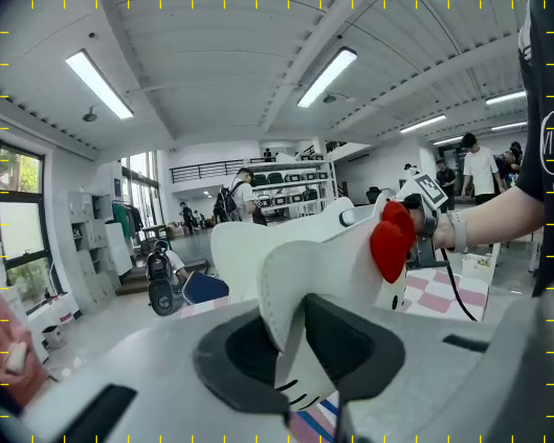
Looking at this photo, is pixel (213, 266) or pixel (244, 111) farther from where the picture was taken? Pixel (213, 266).
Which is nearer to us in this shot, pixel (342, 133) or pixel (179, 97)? Pixel (179, 97).
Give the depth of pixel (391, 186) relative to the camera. ~542 centimetres.
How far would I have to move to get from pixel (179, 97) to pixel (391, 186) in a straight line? ~714 centimetres.
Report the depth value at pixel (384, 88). ~204 centimetres.
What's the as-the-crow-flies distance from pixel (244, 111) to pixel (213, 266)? ~327 centimetres.
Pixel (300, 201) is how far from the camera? ~348 centimetres.
